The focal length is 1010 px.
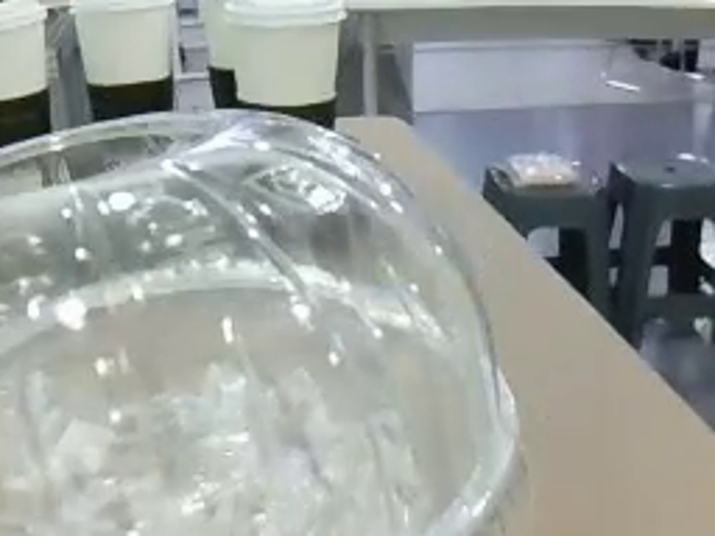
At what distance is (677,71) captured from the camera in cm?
523.0

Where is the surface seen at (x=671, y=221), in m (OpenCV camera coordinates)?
(0.817, -0.130, 2.558)

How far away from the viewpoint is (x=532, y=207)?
2265 mm

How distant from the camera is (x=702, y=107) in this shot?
4.553 meters

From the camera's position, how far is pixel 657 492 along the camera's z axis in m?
0.451

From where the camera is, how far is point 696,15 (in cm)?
211.3

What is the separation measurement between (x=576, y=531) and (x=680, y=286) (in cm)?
226.1

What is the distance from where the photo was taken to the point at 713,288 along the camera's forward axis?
2.530 meters

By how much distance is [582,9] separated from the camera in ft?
6.639

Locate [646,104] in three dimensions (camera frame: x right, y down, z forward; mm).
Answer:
(1349, -781, 4591)

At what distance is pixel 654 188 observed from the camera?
2306 millimetres

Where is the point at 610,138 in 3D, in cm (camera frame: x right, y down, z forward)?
(103.6, -54.5, 407.0)

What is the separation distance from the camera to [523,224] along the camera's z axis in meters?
2.279

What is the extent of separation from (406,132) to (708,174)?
1.573m
